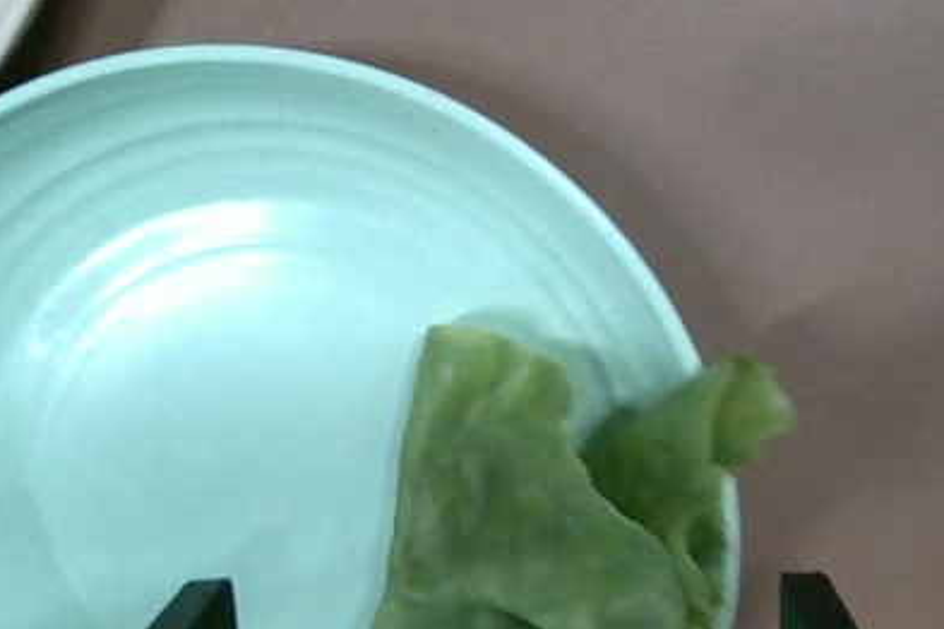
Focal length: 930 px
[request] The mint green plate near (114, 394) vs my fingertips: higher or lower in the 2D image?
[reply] higher
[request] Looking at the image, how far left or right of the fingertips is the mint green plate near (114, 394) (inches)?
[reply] left: 3.6
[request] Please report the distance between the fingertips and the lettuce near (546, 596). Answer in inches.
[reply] 0.3
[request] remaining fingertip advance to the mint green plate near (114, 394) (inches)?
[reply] 1.8
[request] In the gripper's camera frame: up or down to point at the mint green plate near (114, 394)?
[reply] up
